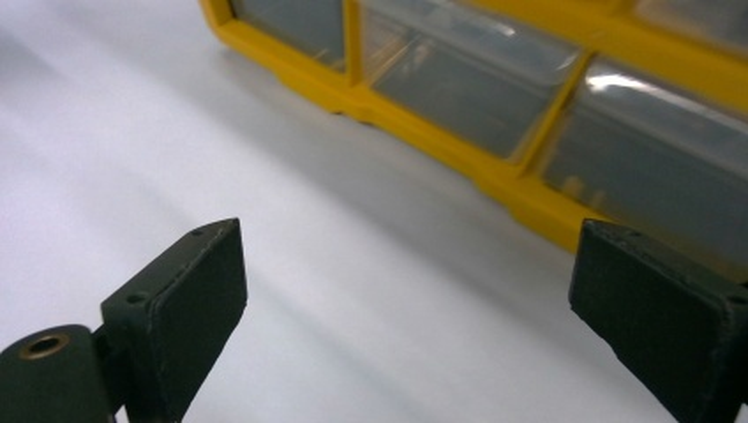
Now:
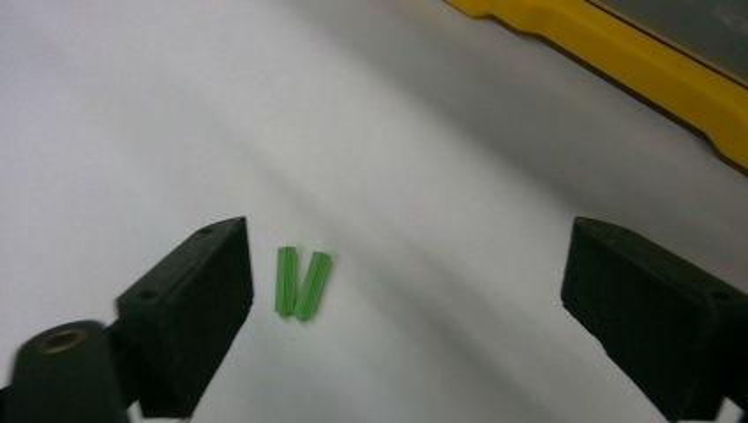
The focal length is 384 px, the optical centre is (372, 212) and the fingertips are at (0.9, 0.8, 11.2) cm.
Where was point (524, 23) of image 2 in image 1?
[361, 118]
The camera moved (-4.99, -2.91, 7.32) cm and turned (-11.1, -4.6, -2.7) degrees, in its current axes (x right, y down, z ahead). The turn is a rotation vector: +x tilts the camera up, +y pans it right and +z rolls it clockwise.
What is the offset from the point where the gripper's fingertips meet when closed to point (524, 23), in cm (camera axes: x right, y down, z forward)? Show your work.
Same point in image 1: (361, 118)
Lens distortion: small
With the camera's turn undone = (361, 118) rotated by (11.1, 4.6, 2.7) degrees = (399, 34)
Shift in x = 399 - 524 = -125 px
Pixels from centre = 399 - 372 = 27 px
Depth = (focal length · move right - pixels from centre · move ahead) / shift = (384 · (-4.99) - 27 · 7.32) / (-125) = (-1916.16 - 197.64) / (-125) = -2113.8 / (-125) = 16.9 cm
Right of the camera = (x - centre x) · depth / focal length = (524 - 372) · 16.9 / 384 = 6.7 cm
Down from the camera = (y - centre y) · depth / focal length = (23 - 212) · 16.9 / 384 = -8.3 cm
From the fingertips = (right, down, depth) - fingertips = (6.7, -8.3, 16.9) - (0.9, 0.8, 11.2) = (5.8, -9.1, 5.7) cm
Would closing now pinch that exact spot? no
